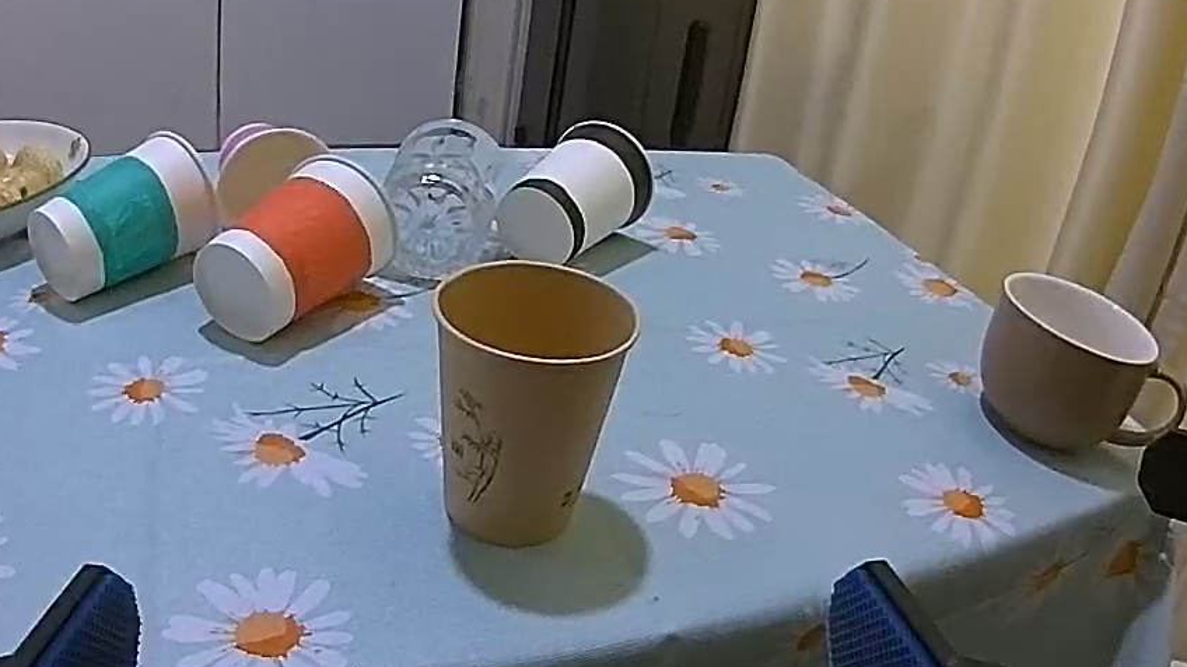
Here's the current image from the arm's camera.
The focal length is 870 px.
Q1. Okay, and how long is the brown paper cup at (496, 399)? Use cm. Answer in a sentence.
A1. The estimated length of the brown paper cup at (496, 399) is 10.3cm.

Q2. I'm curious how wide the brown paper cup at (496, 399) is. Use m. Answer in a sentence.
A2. The true width of the brown paper cup at (496, 399) is 0.057m.

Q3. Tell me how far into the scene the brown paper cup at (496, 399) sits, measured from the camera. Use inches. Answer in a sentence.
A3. The brown paper cup at (496, 399) is at a depth of 10.9in.

